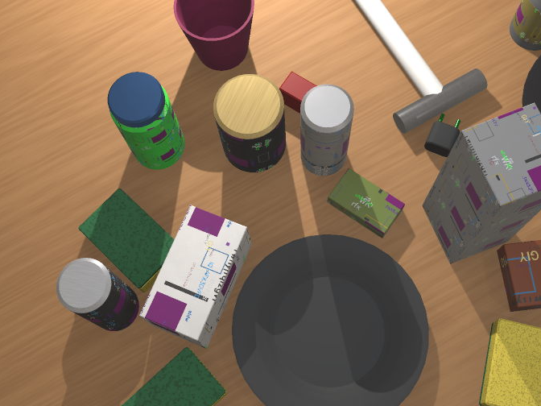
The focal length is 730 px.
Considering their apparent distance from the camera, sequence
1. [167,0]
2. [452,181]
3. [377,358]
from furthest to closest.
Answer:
[167,0], [377,358], [452,181]

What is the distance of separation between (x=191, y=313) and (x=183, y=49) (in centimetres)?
34.9

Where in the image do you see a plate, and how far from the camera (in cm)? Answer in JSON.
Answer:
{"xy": [330, 325], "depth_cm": 79.3}

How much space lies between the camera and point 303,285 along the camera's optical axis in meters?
0.807

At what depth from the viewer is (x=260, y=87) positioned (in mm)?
764

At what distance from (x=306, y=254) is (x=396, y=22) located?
304 mm

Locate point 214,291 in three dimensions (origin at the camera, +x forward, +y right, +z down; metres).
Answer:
(0.738, -0.056, 0.089)

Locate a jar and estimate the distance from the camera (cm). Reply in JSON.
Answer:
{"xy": [146, 120], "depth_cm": 73.2}

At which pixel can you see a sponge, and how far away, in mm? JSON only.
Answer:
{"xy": [129, 238], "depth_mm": 802}

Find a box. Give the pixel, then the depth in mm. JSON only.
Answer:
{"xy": [197, 276], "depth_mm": 743}

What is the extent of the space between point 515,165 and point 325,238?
24.9 cm

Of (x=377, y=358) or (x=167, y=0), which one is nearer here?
(x=377, y=358)

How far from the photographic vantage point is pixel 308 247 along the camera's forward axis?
808 mm

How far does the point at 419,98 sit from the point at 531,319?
0.917ft

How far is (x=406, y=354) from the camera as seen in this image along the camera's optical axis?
0.772 meters

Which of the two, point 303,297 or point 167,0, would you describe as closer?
point 303,297

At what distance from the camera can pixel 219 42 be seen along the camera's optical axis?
806 millimetres

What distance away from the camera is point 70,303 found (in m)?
0.679

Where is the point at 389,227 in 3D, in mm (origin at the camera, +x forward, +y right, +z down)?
(812, 130, 27)

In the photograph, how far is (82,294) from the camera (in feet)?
2.235

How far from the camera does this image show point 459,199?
2.300ft
